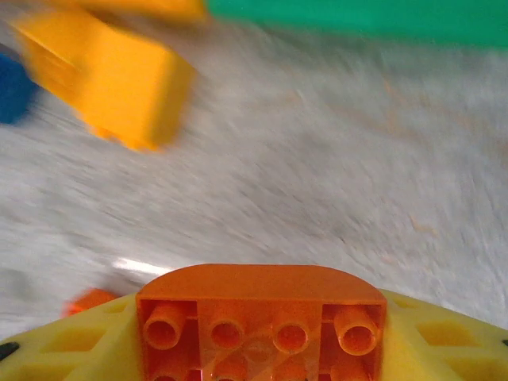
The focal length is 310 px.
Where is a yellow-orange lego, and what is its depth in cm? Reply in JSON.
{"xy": [136, 86], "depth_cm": 12.1}
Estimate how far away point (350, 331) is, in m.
0.075
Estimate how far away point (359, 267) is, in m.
0.149
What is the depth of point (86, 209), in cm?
16.4
